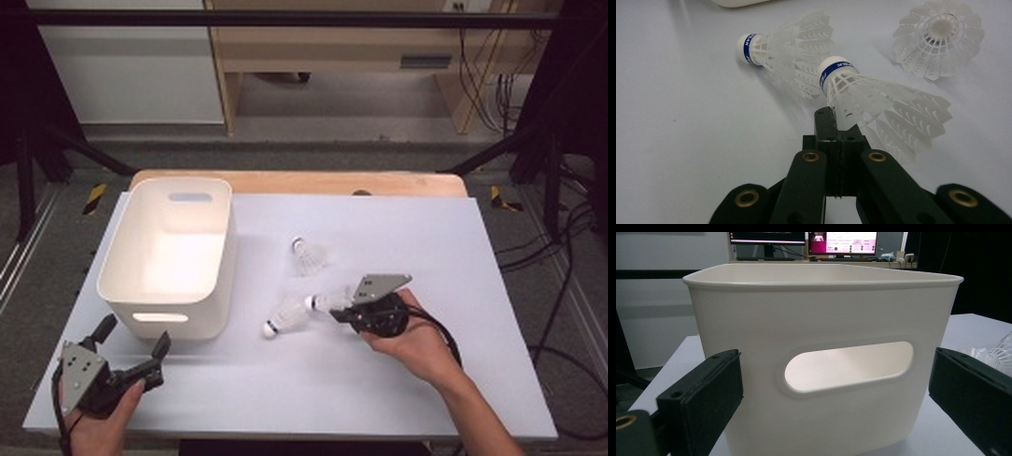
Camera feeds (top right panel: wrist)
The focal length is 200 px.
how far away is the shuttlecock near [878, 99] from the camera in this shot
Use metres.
0.104 m
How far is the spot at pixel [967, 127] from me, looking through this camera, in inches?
6.2 in
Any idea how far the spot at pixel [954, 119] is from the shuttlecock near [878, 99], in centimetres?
9.9 cm
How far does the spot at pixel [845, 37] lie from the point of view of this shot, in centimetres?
21.1 cm
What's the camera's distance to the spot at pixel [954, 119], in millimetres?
161 mm
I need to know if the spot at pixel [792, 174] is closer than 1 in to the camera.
No
